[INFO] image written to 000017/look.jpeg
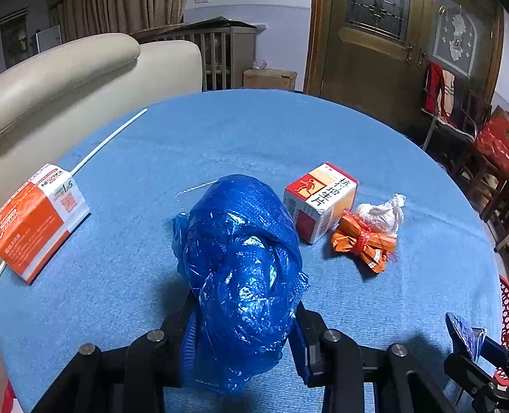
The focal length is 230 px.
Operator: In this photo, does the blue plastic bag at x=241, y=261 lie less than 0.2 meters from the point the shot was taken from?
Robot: yep
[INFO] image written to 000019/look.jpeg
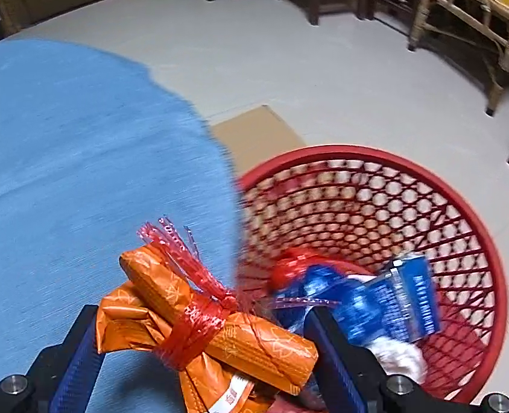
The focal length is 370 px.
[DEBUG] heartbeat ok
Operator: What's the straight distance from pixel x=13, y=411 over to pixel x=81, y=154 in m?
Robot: about 0.226 meters
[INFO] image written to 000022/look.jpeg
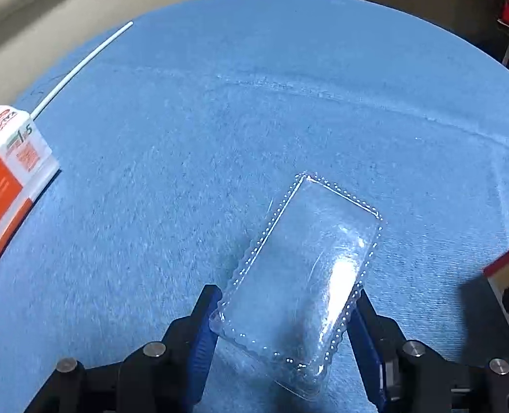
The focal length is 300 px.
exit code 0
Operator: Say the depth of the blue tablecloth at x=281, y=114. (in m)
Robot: about 0.262 meters
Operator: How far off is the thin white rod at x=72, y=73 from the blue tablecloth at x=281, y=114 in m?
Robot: about 0.315 meters
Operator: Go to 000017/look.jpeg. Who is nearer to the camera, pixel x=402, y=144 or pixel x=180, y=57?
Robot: pixel x=402, y=144
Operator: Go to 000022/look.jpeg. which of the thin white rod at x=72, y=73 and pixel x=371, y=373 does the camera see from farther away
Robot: the thin white rod at x=72, y=73
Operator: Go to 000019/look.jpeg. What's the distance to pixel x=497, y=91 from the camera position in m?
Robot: about 1.193 meters
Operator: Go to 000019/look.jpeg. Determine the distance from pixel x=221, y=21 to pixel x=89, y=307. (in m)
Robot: about 1.872 meters
